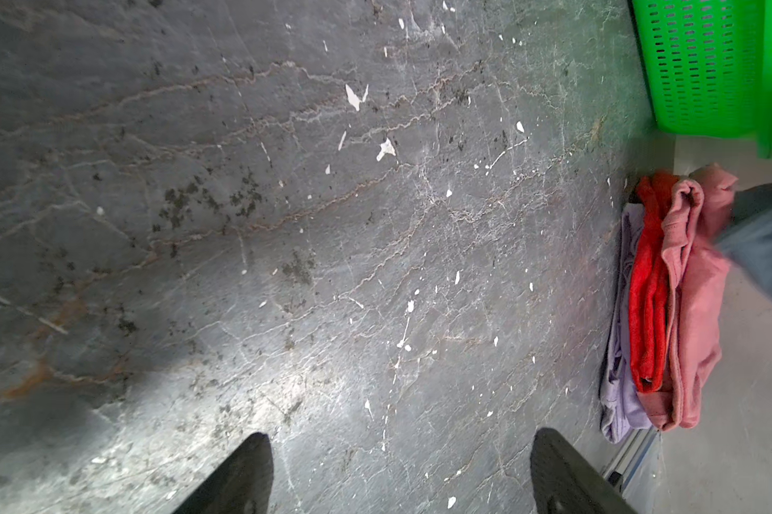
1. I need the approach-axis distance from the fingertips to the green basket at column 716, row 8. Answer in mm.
264 millimeters.
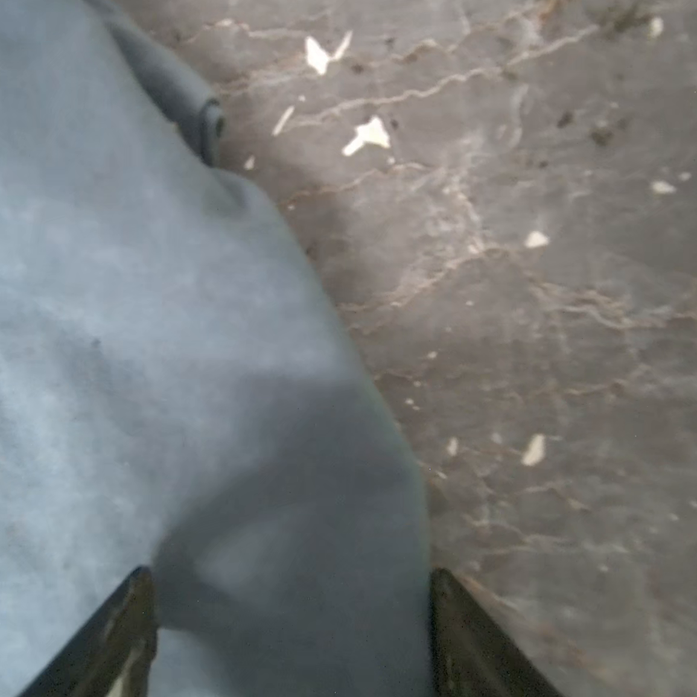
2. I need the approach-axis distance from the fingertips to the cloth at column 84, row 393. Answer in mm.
21 millimeters.
